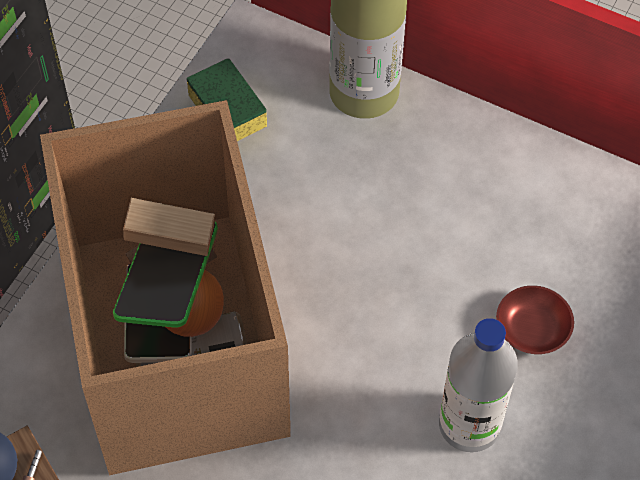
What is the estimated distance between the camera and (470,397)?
4.940 feet

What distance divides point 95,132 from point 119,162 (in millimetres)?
65

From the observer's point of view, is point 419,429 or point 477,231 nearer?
point 419,429

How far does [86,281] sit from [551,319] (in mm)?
536

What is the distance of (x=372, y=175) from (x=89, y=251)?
351 millimetres

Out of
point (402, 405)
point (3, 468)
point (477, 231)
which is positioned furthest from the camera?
point (477, 231)

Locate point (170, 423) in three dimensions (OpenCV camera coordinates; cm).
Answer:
(-15.3, 18.8, 152.8)

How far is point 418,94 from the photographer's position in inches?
73.49

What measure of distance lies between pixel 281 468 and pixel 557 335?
34.8 cm

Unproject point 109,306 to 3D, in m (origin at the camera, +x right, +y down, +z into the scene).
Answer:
(-0.241, 0.076, 1.707)

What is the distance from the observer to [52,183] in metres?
1.534

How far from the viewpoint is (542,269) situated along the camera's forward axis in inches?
68.43

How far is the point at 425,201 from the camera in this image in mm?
1785

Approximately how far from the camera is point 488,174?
180.6 cm

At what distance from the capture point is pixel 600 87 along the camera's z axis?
5.964 ft

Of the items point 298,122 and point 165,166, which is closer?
point 165,166

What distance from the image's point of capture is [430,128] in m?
1.840
